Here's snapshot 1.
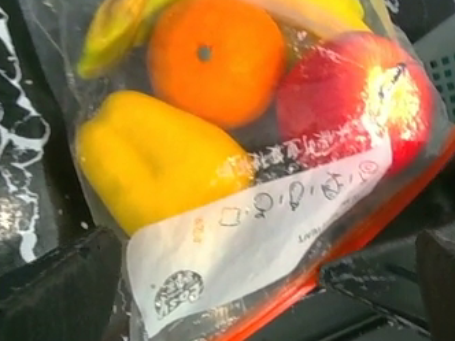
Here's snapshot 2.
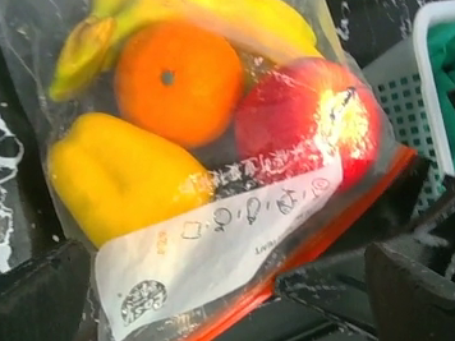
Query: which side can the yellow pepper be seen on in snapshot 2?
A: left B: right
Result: A
